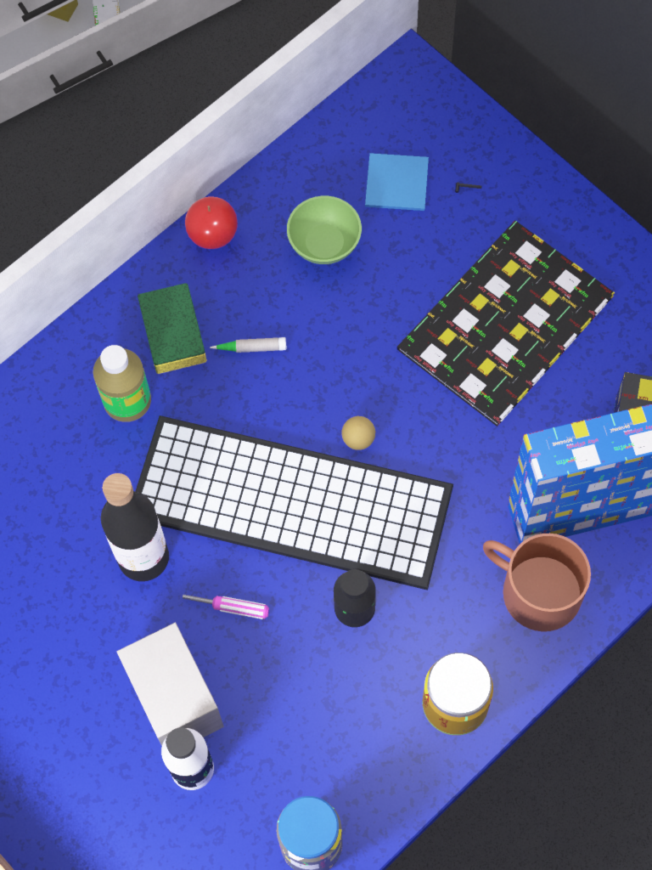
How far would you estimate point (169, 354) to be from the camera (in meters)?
2.049

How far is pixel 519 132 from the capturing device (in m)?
2.193

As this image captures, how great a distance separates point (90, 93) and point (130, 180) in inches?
42.53

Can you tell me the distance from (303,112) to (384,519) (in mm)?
563

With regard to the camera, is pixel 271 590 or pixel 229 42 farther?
pixel 229 42

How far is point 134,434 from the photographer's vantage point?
6.708 feet

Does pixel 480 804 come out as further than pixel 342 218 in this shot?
Yes

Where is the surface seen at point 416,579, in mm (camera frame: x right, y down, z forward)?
(103, 164, 1956)

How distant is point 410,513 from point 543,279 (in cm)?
34.8

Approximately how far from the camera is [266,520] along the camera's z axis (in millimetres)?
1986

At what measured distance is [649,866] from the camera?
2.512 m

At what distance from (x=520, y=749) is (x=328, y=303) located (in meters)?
0.843

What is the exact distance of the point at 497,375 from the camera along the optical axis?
2.054m

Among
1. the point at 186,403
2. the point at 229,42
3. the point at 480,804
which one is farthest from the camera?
the point at 229,42

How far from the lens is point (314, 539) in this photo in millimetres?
1976

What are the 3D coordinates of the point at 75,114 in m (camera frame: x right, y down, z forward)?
(-0.441, -0.563, 3.018)

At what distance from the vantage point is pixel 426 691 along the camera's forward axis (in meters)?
1.842
